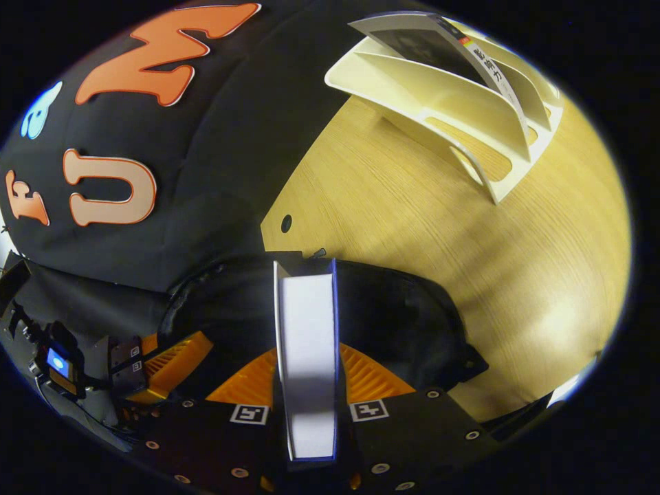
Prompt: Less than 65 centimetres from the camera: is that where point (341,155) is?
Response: yes

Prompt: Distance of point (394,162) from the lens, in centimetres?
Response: about 36.1 centimetres

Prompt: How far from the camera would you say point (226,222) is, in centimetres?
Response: about 69.6 centimetres

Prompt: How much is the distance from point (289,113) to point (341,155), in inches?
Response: about 7.1 inches

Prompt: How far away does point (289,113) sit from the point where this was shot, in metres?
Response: about 0.447 metres

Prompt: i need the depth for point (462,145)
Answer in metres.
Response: about 0.132 metres

